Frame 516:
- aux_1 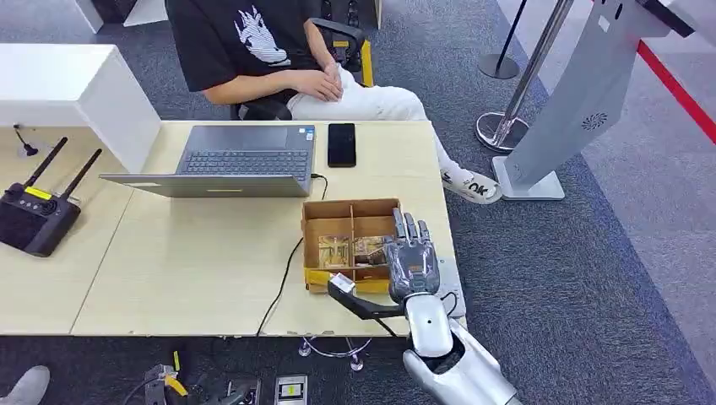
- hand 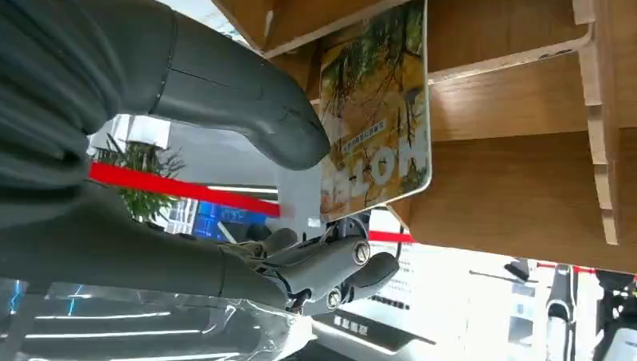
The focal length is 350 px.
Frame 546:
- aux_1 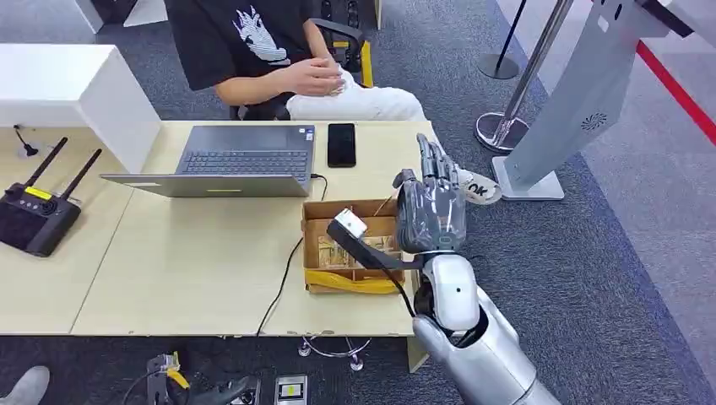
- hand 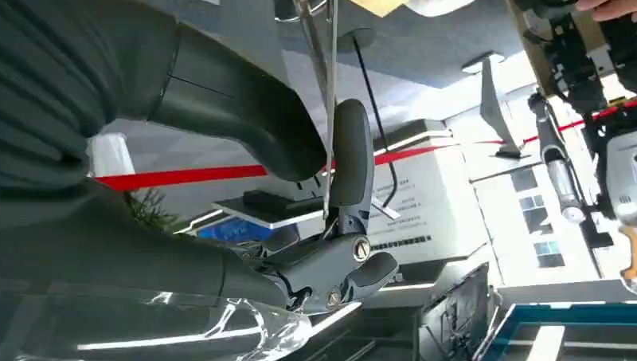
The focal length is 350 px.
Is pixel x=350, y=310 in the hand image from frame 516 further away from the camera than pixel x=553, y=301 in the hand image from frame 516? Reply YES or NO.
YES
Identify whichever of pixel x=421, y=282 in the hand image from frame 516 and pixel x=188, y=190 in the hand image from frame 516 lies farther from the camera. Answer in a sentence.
Out of pixel x=421, y=282 in the hand image from frame 516 and pixel x=188, y=190 in the hand image from frame 516, the one further from the camera is pixel x=421, y=282 in the hand image from frame 516.
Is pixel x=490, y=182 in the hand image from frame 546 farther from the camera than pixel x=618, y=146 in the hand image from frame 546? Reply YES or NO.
YES
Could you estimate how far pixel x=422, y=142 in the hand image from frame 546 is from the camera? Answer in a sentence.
The distance between the lens and pixel x=422, y=142 in the hand image from frame 546 is 17.4 ft.
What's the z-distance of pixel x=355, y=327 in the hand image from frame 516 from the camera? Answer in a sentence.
The z-distance from the camera to pixel x=355, y=327 in the hand image from frame 516 is 18.8 ft.
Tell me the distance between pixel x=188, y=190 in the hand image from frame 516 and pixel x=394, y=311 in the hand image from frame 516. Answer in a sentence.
As the crow flies, pixel x=188, y=190 in the hand image from frame 516 to pixel x=394, y=311 in the hand image from frame 516 is 16.6 ft.
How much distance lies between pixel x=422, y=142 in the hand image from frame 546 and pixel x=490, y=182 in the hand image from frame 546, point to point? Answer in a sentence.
In the real scene, pixel x=422, y=142 in the hand image from frame 546 and pixel x=490, y=182 in the hand image from frame 546 are separated by 4.7 ft, point to point.
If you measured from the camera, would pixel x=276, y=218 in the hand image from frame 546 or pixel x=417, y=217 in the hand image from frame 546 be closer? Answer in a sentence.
For pixel x=276, y=218 in the hand image from frame 546 versus pixel x=417, y=217 in the hand image from frame 546, closer to the camera is pixel x=276, y=218 in the hand image from frame 546.
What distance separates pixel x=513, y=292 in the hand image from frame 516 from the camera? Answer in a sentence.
The camera sees pixel x=513, y=292 in the hand image from frame 516 at a depth of 17.2 ft.
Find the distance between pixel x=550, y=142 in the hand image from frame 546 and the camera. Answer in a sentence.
The distance between the lens and pixel x=550, y=142 in the hand image from frame 546 is 5.2 ft.
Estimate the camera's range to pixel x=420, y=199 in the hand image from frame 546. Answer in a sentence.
The camera sees pixel x=420, y=199 in the hand image from frame 546 at a depth of 17.8 ft.
